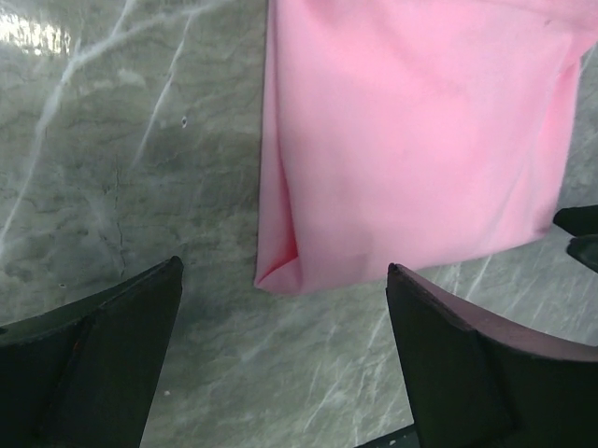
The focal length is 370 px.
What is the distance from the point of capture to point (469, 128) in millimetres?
200

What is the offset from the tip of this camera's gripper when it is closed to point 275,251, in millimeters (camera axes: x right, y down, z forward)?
(-5, -6, 22)

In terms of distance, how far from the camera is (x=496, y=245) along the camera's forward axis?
0.245 m

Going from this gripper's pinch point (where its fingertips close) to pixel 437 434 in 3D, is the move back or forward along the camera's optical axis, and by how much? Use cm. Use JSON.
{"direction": "back", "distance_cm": 5.4}

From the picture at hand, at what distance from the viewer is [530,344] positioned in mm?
69

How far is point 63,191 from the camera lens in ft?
0.417

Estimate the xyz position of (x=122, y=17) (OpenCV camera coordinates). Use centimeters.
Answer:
(-5.9, -7.1, 12.3)

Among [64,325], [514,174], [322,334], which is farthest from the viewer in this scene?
[514,174]

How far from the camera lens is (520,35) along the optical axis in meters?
0.206

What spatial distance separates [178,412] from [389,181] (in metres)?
0.152

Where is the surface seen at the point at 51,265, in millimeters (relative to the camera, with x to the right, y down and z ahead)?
(-89, 14, 131)

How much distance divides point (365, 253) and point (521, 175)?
0.136m

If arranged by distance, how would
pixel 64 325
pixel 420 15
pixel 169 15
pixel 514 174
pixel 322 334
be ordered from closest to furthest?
pixel 64 325, pixel 169 15, pixel 420 15, pixel 322 334, pixel 514 174

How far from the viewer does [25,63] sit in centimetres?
11.3

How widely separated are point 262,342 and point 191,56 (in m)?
0.137

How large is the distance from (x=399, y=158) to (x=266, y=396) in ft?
0.479

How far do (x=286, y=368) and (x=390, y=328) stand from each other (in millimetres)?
78

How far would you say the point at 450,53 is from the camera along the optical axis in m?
0.181

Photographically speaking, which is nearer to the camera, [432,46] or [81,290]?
[81,290]

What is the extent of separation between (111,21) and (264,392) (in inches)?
7.26

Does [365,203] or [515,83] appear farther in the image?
[515,83]

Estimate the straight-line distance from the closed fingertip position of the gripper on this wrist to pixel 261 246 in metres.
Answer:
0.027

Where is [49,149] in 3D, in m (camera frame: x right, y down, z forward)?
(-0.083, -0.026, 0.122)

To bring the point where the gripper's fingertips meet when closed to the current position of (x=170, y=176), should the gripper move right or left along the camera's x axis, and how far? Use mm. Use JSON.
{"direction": "left", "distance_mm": 44}

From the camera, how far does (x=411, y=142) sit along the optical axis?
0.595 ft

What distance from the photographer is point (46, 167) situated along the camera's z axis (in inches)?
4.83
